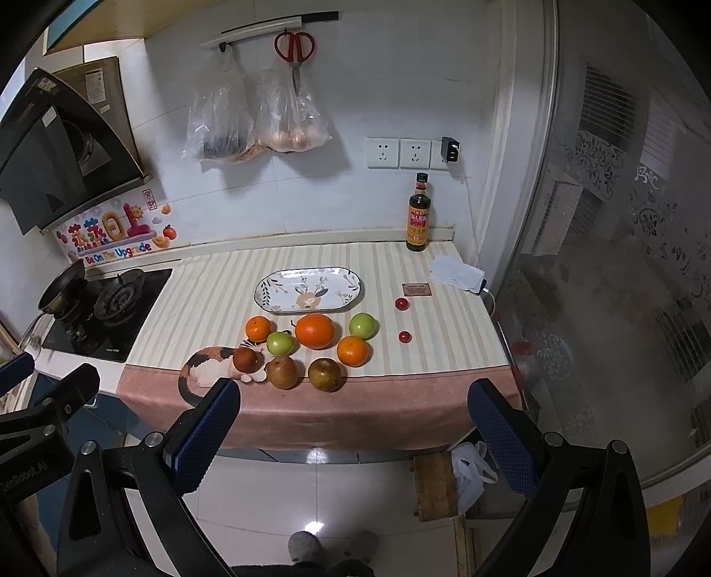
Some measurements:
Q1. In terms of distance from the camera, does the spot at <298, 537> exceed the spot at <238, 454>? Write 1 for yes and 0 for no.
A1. 0

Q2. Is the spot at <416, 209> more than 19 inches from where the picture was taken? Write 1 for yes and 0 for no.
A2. 1

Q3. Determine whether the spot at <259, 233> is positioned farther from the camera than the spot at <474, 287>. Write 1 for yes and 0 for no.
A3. 1

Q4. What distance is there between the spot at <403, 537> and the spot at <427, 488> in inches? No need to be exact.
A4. 12 inches

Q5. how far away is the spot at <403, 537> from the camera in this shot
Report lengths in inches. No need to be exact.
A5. 33 inches

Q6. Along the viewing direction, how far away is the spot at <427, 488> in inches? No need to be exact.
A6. 33 inches

